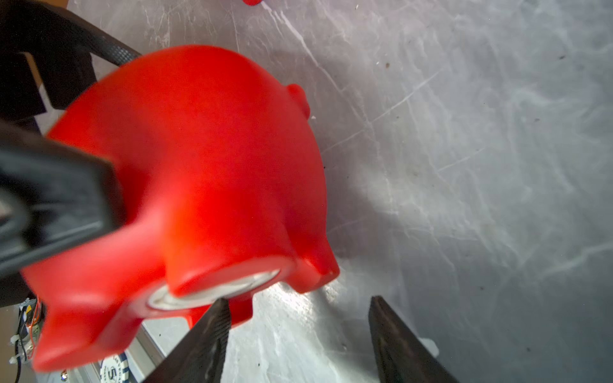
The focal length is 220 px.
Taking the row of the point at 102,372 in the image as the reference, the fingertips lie above it.
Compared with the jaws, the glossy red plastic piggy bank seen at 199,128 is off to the left.
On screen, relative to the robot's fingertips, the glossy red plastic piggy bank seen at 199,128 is higher.
